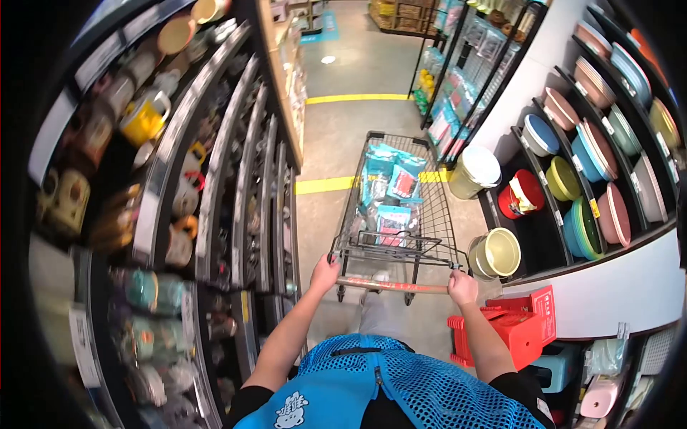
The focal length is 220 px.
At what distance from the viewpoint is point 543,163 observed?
105.8cm

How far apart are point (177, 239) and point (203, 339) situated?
209 mm

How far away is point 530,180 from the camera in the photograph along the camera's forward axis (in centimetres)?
128.8

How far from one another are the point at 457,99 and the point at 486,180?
0.619 meters

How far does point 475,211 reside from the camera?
5.560ft

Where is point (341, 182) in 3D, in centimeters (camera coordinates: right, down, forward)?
(-14.7, -27.3, 167.7)

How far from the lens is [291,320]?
1.327 feet

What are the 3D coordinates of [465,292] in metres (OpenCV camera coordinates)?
(0.299, 0.212, 0.544)

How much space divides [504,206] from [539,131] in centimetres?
71.5

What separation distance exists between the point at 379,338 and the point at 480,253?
1186mm

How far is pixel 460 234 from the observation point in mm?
1648

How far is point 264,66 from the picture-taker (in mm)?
772

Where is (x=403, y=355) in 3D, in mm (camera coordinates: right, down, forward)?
(74, 234, 316)

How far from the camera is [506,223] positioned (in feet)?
4.982

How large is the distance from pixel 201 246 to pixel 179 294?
0.119 meters

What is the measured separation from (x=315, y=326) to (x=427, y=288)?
985 millimetres

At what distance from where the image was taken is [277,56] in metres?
0.805

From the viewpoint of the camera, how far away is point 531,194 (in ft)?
4.173
